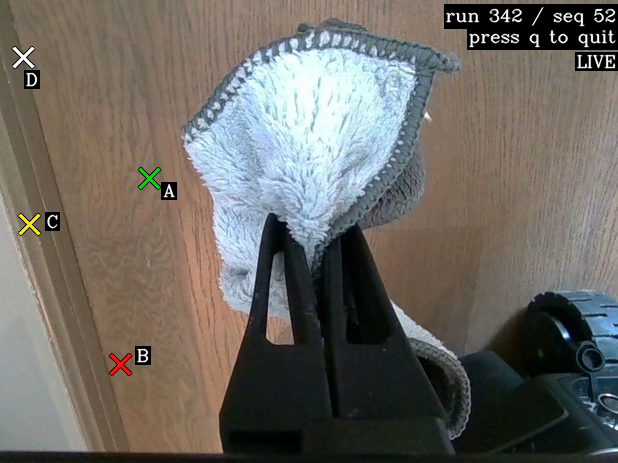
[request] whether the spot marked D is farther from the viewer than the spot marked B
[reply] no
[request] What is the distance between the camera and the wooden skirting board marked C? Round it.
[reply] 40 cm
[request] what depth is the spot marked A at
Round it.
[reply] 46 cm
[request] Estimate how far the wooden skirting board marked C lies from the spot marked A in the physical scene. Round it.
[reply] 13 cm
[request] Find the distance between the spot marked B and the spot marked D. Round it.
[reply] 39 cm
